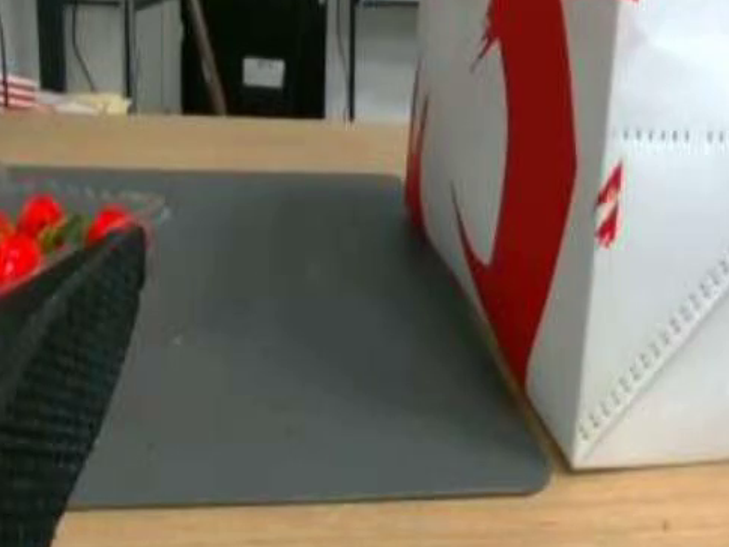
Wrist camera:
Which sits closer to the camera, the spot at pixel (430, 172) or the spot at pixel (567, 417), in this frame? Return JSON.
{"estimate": "spot at pixel (567, 417)"}

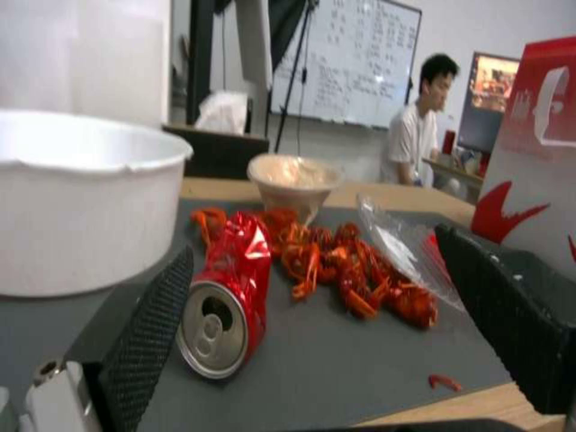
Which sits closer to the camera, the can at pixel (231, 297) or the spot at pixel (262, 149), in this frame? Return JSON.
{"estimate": "can at pixel (231, 297)"}

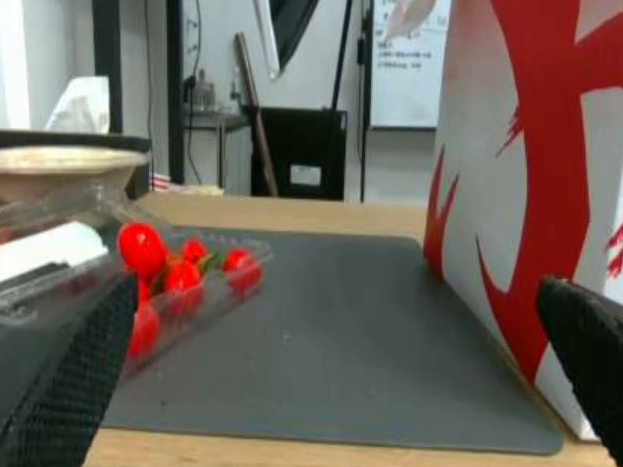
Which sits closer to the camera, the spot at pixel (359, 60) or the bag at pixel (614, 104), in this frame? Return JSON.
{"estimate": "bag at pixel (614, 104)"}

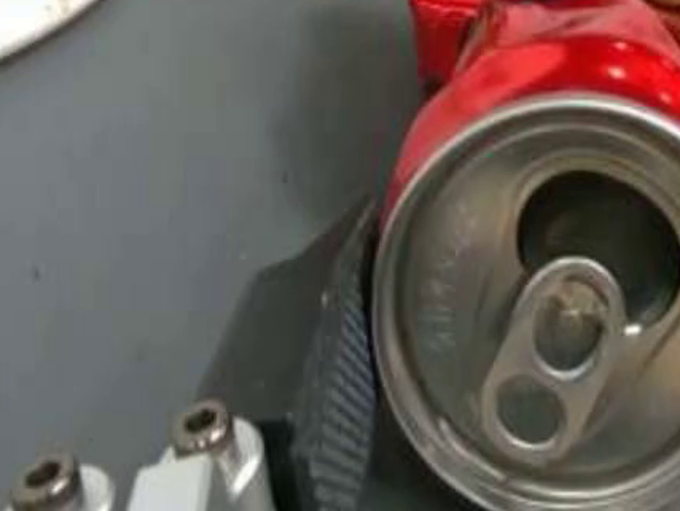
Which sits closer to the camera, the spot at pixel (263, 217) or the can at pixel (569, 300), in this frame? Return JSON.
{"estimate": "can at pixel (569, 300)"}

